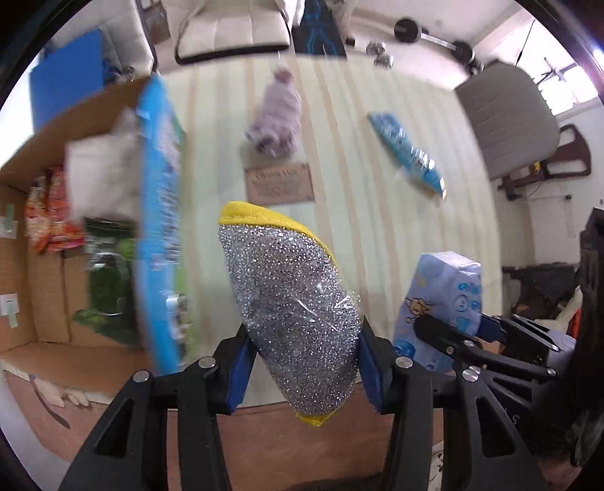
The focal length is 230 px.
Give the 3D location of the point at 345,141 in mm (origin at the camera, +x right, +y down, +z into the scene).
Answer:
(42, -120, 218)

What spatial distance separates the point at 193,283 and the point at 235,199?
0.276 ft

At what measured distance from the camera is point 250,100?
0.20m

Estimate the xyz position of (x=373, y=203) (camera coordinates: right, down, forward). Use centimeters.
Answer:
(7.0, -5.3, 22.2)

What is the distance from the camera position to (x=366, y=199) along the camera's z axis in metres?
0.22

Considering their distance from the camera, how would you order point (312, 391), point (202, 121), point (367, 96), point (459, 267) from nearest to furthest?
point (312, 391), point (459, 267), point (202, 121), point (367, 96)

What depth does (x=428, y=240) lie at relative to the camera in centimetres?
23.6

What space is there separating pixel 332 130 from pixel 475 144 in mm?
258

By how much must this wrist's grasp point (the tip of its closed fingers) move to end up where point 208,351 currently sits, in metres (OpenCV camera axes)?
(-0.089, 0.053, 0.057)

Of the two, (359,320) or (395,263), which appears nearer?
(359,320)

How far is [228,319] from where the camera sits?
19.3 centimetres

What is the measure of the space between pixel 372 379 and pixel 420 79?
15.69 inches

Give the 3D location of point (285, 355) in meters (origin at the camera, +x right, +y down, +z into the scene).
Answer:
(-0.009, 0.044, 0.096)

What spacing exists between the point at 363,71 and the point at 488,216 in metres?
0.27

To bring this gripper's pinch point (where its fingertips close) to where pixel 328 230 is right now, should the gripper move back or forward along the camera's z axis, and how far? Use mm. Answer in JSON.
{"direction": "forward", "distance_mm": 82}

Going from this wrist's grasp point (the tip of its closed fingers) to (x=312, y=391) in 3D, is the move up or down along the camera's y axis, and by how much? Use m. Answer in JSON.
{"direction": "down", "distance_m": 0.029}

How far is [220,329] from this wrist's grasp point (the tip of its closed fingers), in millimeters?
102

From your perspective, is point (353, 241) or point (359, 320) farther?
point (353, 241)

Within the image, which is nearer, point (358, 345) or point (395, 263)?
point (358, 345)

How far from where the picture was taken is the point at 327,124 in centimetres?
21.5

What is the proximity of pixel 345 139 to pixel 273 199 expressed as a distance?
0.334ft

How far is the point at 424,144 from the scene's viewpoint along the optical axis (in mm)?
239

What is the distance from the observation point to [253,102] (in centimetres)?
20.0

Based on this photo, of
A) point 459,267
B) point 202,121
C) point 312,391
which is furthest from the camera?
point 202,121

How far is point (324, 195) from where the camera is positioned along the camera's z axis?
21.2 centimetres

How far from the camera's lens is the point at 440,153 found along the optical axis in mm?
245
